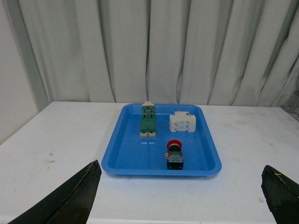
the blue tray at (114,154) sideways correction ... Left by 118 mm
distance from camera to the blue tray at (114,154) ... 481 mm
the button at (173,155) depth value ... 456 mm
